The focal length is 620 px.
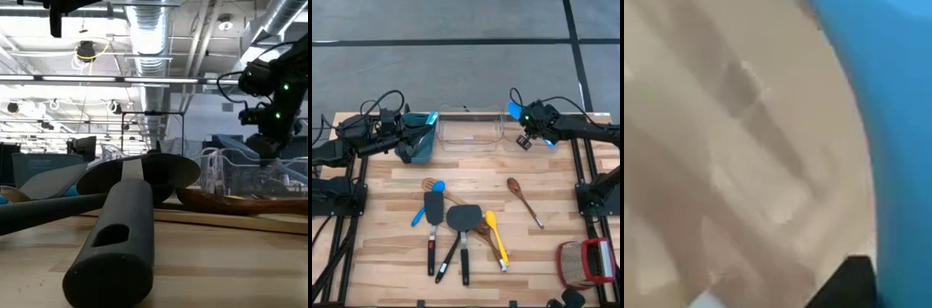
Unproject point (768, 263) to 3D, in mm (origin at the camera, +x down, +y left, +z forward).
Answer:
(31, 2, 180)

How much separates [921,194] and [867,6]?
0.081 ft

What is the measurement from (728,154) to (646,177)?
0.078ft

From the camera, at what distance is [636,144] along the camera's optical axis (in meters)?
0.176

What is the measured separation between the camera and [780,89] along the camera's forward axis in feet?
0.627

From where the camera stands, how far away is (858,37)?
76 mm

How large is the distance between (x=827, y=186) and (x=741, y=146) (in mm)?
29

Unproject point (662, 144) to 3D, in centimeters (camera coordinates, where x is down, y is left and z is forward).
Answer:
(-0.2, 3.1, 17.8)

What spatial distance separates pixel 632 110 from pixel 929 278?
0.115 m

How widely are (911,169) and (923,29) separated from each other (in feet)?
0.058

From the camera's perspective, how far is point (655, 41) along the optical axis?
18.3 cm

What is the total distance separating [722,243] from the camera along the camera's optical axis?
0.177 m

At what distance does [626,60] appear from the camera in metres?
0.179

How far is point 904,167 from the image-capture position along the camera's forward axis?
0.261 ft

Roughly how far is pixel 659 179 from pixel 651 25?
0.044m

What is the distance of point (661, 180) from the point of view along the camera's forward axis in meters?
0.175

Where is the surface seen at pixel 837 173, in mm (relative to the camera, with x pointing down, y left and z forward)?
(6, -19, 191)

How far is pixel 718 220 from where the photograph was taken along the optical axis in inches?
7.00
